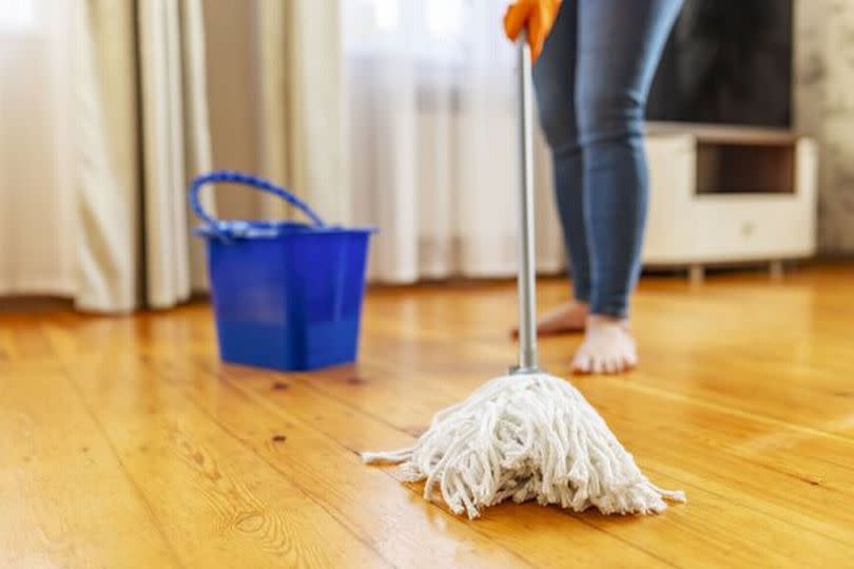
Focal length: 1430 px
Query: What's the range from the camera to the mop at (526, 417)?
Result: 2.005 m
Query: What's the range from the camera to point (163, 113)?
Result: 3.781 m
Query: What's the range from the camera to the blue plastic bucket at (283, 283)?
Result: 2.751 m
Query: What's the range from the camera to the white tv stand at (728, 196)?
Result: 4.780 m
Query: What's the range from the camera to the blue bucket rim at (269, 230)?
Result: 3.018 m
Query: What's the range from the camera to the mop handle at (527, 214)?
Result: 2.200 m
